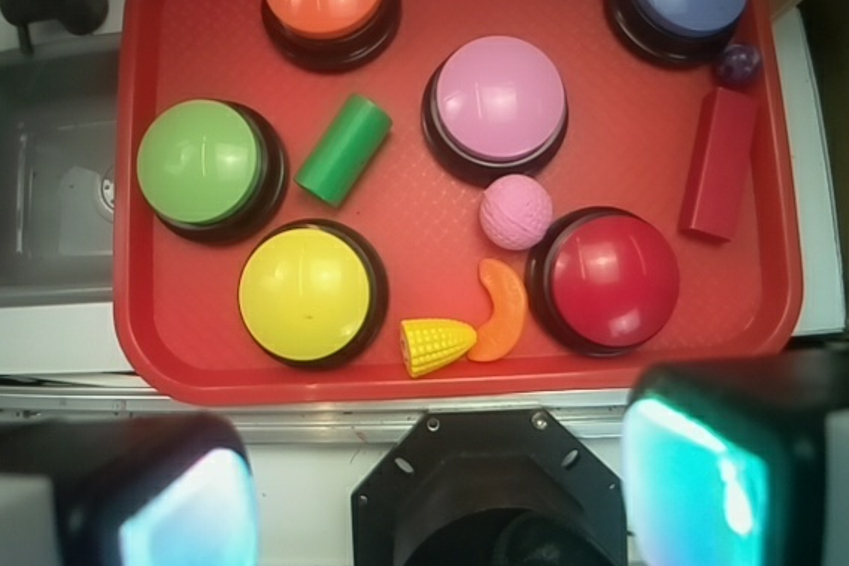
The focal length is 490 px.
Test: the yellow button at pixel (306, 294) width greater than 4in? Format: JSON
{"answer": false}
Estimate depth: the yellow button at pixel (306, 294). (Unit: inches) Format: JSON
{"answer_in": 10.1}
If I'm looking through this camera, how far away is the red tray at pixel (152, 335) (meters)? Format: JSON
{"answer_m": 0.287}
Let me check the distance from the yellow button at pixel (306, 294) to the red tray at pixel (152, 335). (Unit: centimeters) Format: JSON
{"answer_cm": 10.9}
